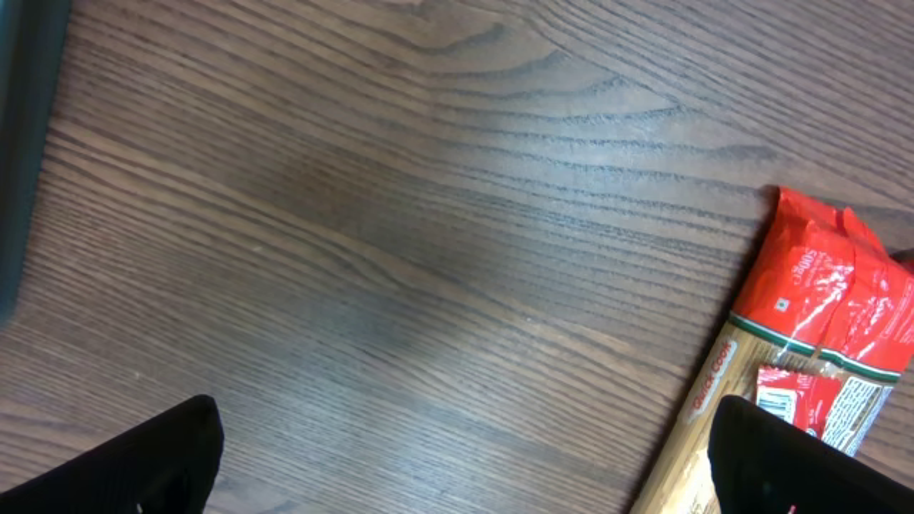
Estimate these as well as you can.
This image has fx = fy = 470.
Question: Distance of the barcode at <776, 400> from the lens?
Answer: approx. 21.4 cm

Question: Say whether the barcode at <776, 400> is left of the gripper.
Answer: no

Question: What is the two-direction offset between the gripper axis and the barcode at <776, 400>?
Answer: 14.8 cm to the right, 8.1 cm down

